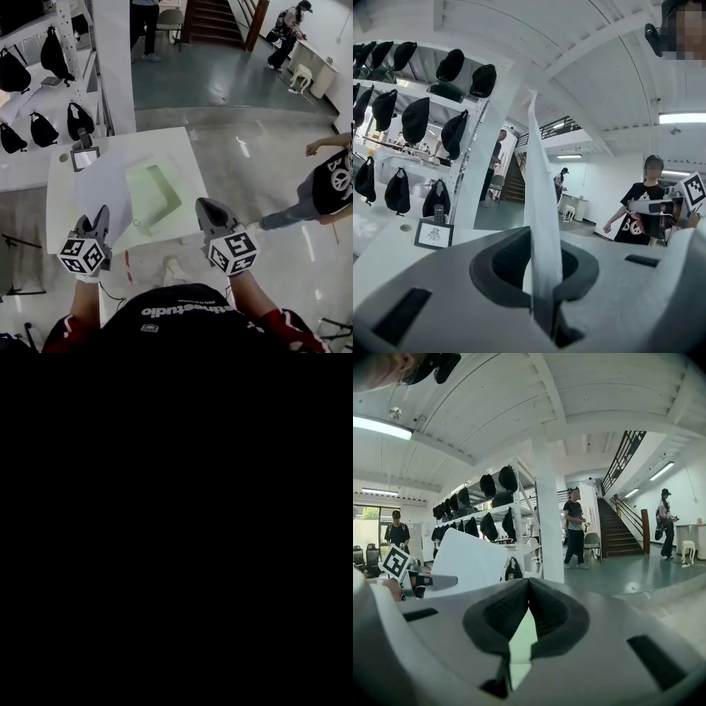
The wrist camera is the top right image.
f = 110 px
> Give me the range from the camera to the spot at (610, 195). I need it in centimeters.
around 277.5 cm
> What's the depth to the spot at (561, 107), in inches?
around 67.2 in
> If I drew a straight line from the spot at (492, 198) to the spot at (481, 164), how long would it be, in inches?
around 83.8 in
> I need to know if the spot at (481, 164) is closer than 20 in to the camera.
no
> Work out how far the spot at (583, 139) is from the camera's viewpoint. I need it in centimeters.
around 280.6 cm
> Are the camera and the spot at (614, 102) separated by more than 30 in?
yes
